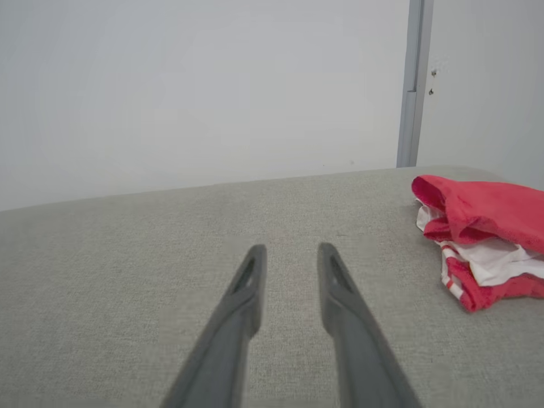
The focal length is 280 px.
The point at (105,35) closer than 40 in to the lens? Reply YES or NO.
YES.
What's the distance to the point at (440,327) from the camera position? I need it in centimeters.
20.1 cm.
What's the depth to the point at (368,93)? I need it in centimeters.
57.0 cm.
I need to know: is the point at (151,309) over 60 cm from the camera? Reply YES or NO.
NO.
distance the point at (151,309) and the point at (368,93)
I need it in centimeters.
54.8 cm.
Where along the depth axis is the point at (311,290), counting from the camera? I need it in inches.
9.7 in.
